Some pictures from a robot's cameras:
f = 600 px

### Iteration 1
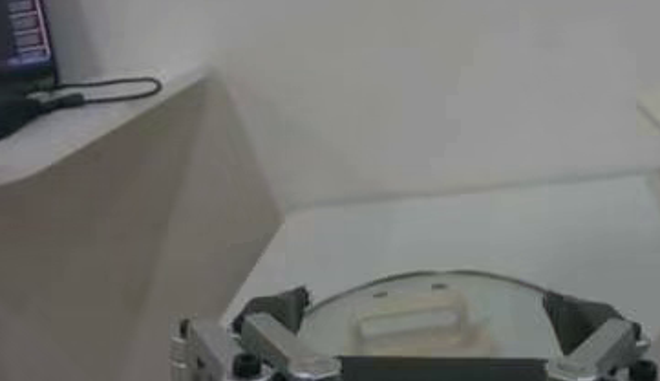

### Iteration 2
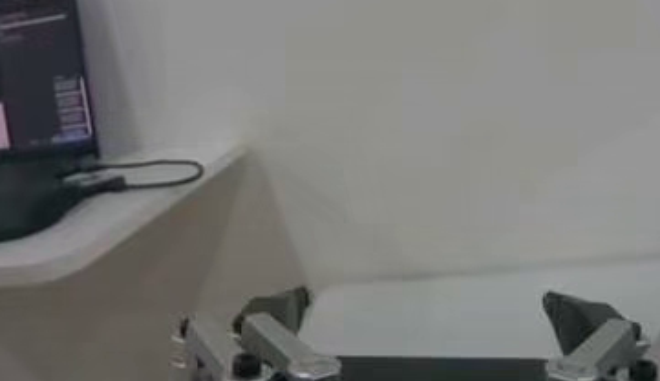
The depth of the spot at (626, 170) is 0.64 m.
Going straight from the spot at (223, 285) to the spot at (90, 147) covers 0.24 m.
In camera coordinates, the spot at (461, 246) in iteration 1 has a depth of 0.61 m.
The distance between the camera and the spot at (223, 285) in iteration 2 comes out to 0.83 m.
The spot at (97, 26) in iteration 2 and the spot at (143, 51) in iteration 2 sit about 0.07 m from each other.
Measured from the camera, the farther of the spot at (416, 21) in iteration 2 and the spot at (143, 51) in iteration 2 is the spot at (143, 51) in iteration 2.
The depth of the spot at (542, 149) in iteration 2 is 0.66 m.
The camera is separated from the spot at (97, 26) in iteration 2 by 0.77 m.
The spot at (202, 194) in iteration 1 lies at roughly 0.83 m from the camera.
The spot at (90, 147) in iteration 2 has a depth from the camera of 0.76 m.
